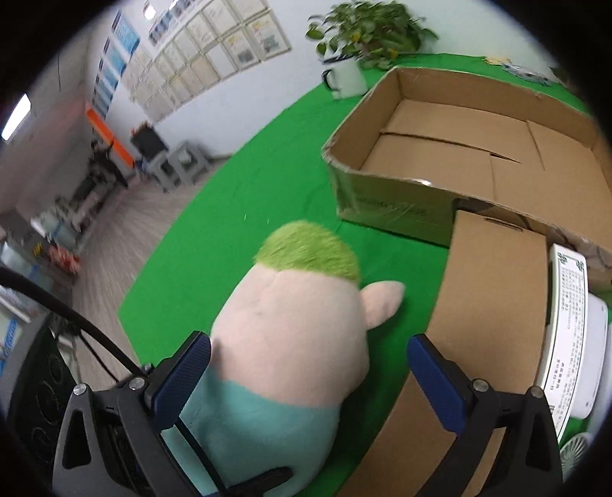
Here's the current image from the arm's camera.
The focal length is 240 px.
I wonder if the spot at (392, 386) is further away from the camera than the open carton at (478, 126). no
